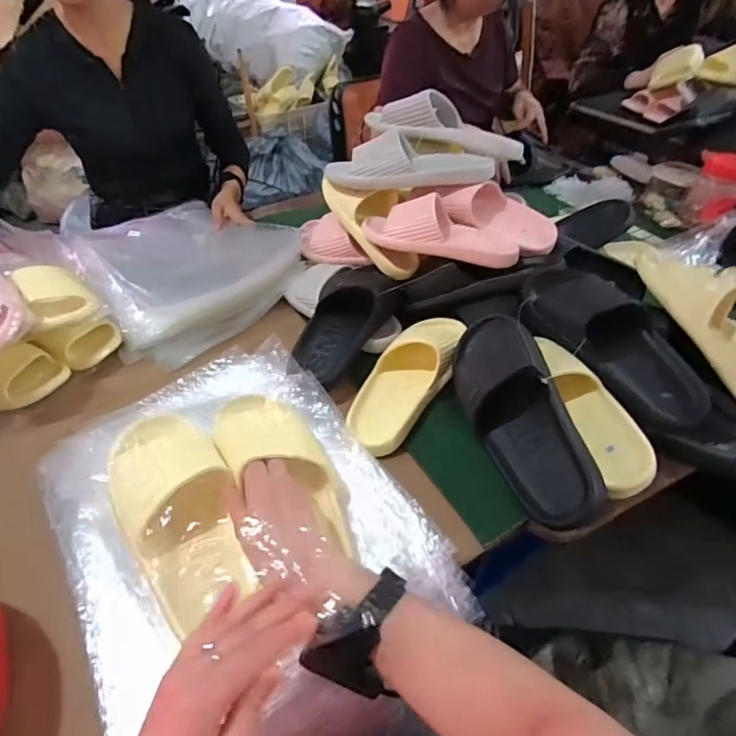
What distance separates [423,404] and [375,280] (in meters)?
0.246

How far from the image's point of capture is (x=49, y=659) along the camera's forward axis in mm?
423

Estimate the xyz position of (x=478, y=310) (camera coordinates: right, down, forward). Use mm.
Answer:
(166, -85, 729)

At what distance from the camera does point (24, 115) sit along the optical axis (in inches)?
39.94

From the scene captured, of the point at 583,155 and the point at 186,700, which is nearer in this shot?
the point at 186,700

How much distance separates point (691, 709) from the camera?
33.72 inches

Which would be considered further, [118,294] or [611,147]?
[611,147]

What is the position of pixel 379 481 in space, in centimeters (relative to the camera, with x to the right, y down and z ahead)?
(1.2, 13.1, 53.8)

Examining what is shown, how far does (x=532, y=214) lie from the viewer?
2.687ft

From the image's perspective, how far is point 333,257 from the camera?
87.3cm

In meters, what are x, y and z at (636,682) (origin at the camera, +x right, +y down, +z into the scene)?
(0.518, 0.610, 0.904)

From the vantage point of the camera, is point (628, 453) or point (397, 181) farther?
point (397, 181)

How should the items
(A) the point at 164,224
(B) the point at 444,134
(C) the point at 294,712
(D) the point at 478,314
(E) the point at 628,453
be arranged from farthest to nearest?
(A) the point at 164,224 → (B) the point at 444,134 → (D) the point at 478,314 → (E) the point at 628,453 → (C) the point at 294,712

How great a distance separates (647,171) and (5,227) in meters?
1.540

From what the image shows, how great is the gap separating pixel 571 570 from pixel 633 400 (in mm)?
935

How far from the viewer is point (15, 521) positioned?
586 mm

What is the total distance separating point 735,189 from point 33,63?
59.40 inches

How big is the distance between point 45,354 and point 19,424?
12.9 centimetres

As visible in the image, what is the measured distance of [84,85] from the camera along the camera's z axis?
1008 millimetres

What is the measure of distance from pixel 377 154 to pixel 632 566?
1.203m

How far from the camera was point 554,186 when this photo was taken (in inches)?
51.67

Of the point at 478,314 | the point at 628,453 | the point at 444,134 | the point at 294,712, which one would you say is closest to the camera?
the point at 294,712

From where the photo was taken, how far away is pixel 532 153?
1.327m
